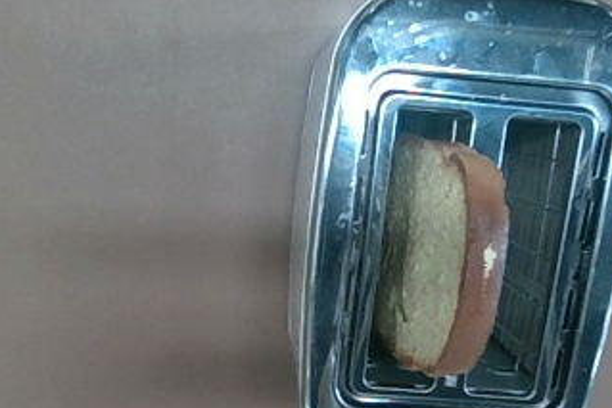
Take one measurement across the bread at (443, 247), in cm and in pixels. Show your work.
Actual size: about 10.2 cm
Edge pixels: (429, 374), (455, 143)
Apparent size = sqrt((455 - 429)^2 + (374 - 143)^2) = 232 px
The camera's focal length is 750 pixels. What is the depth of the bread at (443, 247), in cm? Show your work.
Distance from the camera = focal length * actual size / apparent size = 750 * 10.2 / 232 = 33.0 cm
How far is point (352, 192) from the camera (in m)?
0.351
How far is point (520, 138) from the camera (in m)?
0.371
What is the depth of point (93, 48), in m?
0.504
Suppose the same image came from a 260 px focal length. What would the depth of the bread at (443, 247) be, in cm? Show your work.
Distance from the camera = focal length * actual size / apparent size = 260 * 10.2 / 232 = 11.4 cm
